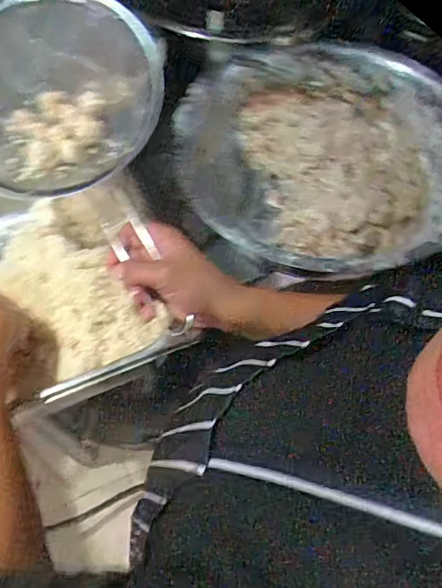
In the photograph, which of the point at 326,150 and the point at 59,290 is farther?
the point at 326,150

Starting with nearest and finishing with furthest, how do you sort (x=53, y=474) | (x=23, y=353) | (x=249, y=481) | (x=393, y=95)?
(x=249, y=481)
(x=23, y=353)
(x=393, y=95)
(x=53, y=474)

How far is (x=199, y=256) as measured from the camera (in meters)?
0.447

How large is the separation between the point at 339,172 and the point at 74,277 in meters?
0.339

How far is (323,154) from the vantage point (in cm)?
63.0

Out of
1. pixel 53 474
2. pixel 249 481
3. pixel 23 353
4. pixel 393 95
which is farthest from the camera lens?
pixel 53 474

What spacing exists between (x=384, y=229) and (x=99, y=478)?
102.0 cm

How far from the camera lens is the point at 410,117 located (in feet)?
2.230

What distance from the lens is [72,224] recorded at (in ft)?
1.924

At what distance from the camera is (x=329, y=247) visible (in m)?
0.563

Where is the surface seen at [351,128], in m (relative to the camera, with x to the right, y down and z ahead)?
(0.162, -0.207, 0.631)

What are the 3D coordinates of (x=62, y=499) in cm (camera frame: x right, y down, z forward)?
(-40.0, 51.7, 126.6)

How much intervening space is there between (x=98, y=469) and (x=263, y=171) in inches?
36.91

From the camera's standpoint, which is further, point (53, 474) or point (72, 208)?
point (53, 474)

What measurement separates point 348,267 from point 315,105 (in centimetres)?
27.4

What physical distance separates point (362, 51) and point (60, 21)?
0.402 metres

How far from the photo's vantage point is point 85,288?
1.729 ft

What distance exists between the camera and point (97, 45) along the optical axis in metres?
0.536

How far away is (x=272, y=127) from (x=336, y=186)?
0.131 m

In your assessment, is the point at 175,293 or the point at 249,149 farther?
the point at 249,149

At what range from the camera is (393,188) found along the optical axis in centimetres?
59.9

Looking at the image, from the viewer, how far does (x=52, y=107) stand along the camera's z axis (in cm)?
51.5

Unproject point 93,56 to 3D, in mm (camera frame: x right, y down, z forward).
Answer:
(-142, -264, 555)
